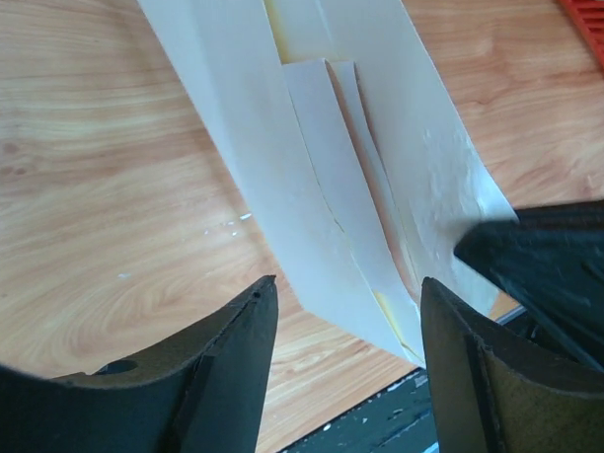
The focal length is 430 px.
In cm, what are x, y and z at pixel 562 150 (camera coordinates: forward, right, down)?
(43.9, 28.6, -8.4)

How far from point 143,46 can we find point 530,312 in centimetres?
22.2

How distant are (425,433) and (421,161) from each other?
0.422m

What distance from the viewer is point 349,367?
37.5 cm

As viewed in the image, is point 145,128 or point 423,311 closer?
point 423,311

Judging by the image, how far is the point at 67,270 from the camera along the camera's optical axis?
247 mm

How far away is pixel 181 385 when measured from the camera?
67 mm

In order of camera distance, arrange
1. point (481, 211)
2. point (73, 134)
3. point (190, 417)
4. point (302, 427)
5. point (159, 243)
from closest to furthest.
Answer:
1. point (190, 417)
2. point (481, 211)
3. point (73, 134)
4. point (159, 243)
5. point (302, 427)

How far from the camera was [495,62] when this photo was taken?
0.352 metres

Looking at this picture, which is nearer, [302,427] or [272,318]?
[272,318]

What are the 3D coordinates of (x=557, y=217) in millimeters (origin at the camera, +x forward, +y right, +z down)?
(115, 74, -3)

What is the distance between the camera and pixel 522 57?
0.367m

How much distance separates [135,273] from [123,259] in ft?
0.038

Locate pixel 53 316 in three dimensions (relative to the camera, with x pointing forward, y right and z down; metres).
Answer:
(0.250, -0.135, 0.050)

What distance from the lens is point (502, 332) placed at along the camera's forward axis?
0.092m

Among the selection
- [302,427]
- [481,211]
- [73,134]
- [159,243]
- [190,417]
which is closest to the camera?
[190,417]

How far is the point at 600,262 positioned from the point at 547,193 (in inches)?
15.46

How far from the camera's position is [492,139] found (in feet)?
1.244

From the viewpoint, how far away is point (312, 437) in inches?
14.74

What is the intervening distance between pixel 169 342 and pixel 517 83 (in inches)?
15.53

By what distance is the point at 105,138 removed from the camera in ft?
0.777

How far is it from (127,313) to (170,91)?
5.23 inches

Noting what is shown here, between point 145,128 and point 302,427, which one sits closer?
point 145,128
